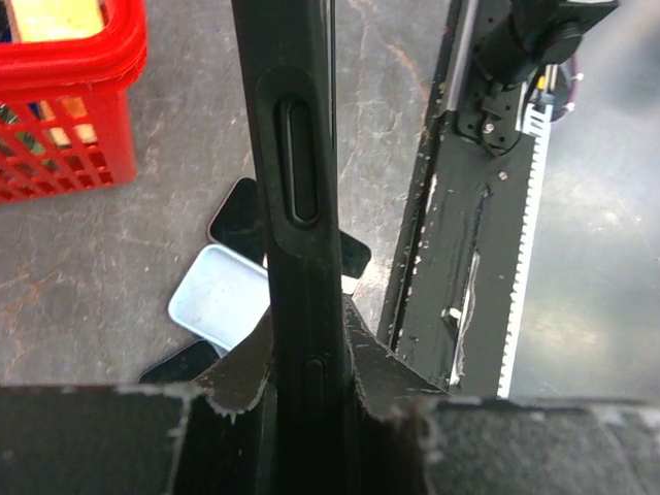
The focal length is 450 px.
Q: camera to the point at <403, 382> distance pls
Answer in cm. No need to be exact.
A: 8 cm
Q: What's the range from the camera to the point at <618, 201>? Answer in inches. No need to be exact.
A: 21 in
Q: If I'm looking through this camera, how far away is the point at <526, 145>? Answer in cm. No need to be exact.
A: 51 cm
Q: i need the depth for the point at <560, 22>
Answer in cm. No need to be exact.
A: 38 cm
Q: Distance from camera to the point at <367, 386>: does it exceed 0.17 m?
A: no
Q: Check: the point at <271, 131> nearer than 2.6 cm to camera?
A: no
